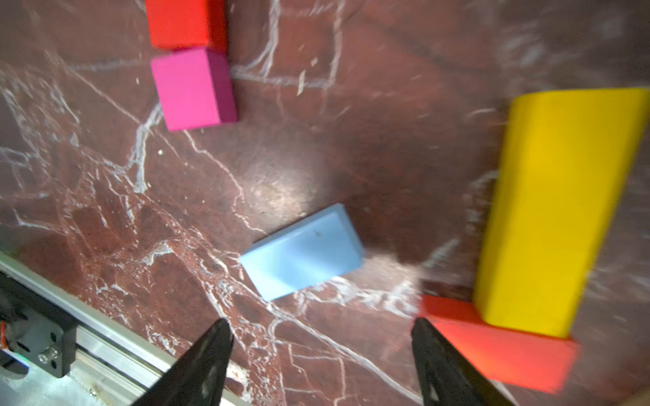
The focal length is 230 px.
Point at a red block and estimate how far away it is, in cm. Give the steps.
Location: (186, 23)
Opposite edges: (148, 27), (225, 27)
Apparent size = 225 - 148 = 77 px
True size ≈ 3.2 cm
Depth = focal length × true size / apparent size = 230 × 3.2 / 77 = 9.6 cm
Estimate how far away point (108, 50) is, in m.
0.123
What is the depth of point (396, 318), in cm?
13.0
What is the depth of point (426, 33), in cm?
9.1
